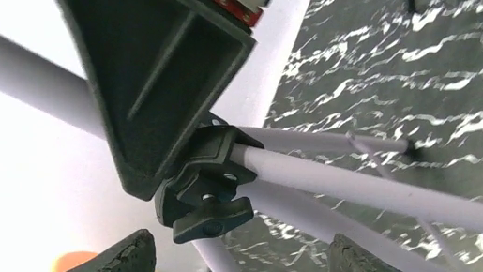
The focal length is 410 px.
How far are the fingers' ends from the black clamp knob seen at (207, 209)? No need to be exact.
3 cm
